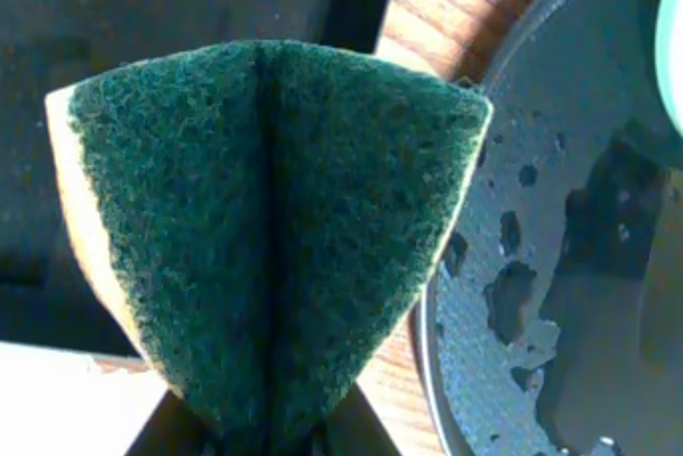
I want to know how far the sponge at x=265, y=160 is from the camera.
Approximately 0.082 meters
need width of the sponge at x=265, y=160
Approximately 0.042 meters
